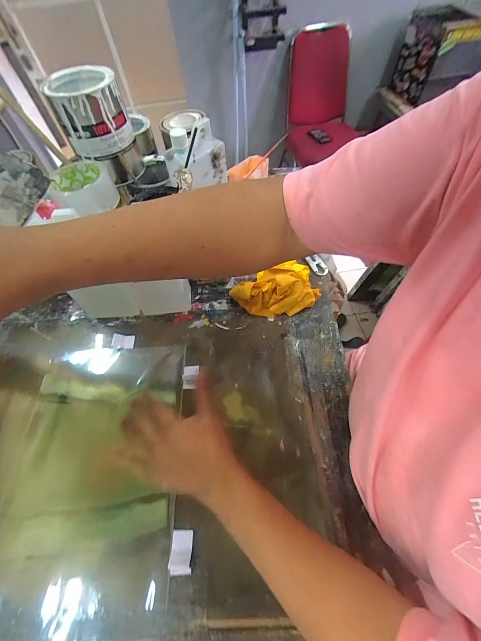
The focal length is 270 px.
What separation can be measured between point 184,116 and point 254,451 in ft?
2.471

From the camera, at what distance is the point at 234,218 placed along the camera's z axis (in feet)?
0.793

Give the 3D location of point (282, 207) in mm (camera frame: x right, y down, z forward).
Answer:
(40, -107, 256)

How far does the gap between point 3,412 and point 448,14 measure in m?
2.445

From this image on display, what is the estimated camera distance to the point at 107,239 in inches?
7.32

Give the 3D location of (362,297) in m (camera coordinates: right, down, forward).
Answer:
(0.686, -0.131, 1.531)

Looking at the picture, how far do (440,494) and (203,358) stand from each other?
0.356 meters

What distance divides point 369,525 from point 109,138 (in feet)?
2.190

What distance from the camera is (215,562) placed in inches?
13.46

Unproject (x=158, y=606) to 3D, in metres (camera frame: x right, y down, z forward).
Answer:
(-0.097, 0.338, 0.321)

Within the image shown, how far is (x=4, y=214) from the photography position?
8.25 inches

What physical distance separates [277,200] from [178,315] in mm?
329

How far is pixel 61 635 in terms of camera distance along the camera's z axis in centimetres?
30.9

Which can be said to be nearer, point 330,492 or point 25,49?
point 330,492

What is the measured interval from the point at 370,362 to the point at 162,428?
0.262 metres

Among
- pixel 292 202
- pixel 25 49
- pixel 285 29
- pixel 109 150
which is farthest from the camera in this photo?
pixel 285 29

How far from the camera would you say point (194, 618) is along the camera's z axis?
1.032 feet

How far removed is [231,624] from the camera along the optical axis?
31.2 cm

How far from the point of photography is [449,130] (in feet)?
0.645

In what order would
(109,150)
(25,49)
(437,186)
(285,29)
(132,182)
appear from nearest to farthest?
1. (437,186)
2. (109,150)
3. (132,182)
4. (25,49)
5. (285,29)

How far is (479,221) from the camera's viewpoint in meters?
0.196

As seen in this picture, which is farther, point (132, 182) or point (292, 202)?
point (132, 182)

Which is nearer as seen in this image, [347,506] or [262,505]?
[262,505]
